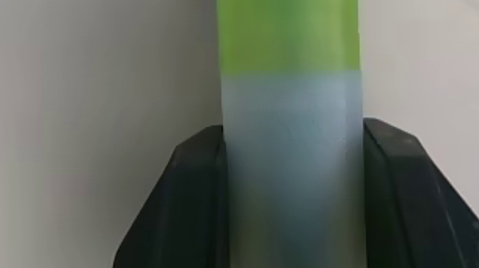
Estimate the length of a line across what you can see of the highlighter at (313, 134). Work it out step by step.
Physical span: about 2.4 cm
Endpoints: (225, 138), (362, 133)
Span in pixels = sqrt((362 - 225)^2 + (138 - 133)^2) = 137 px
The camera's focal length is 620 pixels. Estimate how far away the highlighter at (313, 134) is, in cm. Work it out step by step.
Depth = focal length * physical span / span in pixels = 620 * 2.4 / 137 = 10.9 cm
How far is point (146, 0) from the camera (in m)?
0.16
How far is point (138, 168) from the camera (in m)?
0.16
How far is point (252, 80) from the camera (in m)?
0.11
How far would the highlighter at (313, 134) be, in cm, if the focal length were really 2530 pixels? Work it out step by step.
Depth = focal length * physical span / span in pixels = 2530 * 2.4 / 137 = 44.3 cm
